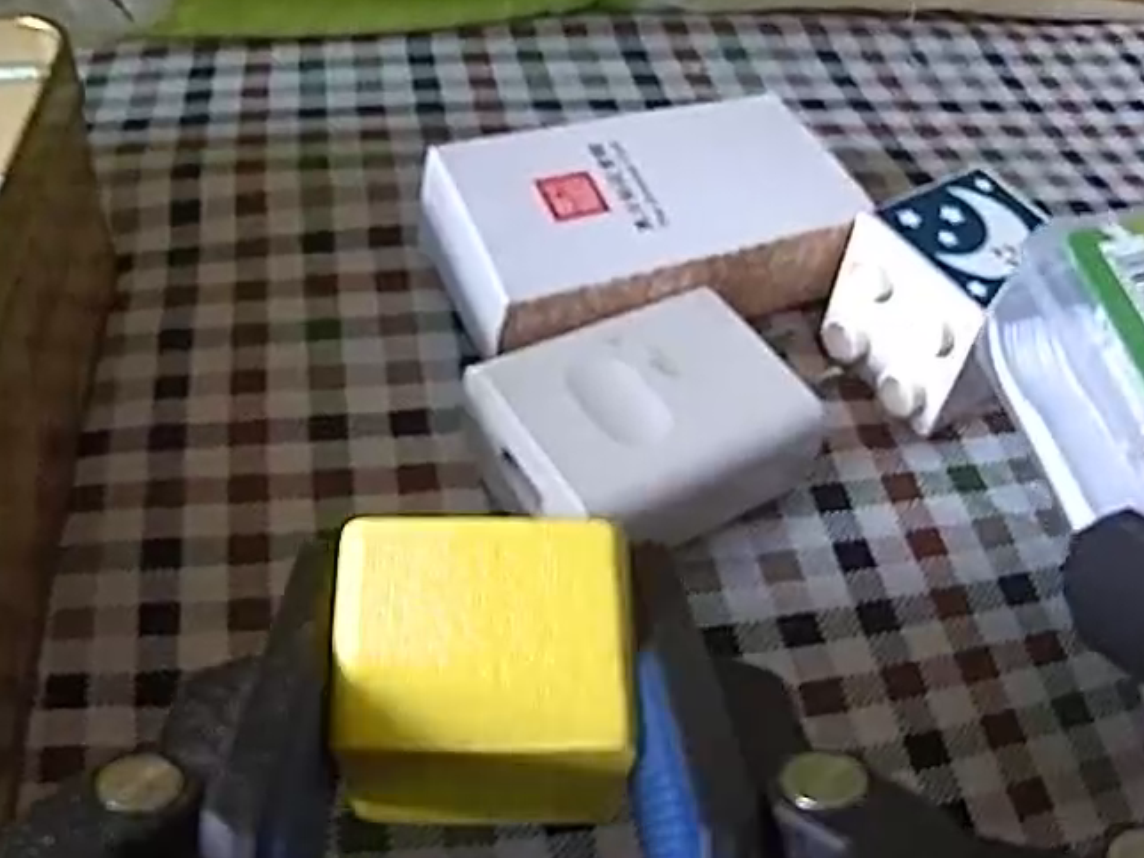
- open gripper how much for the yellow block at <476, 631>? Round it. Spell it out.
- One inch
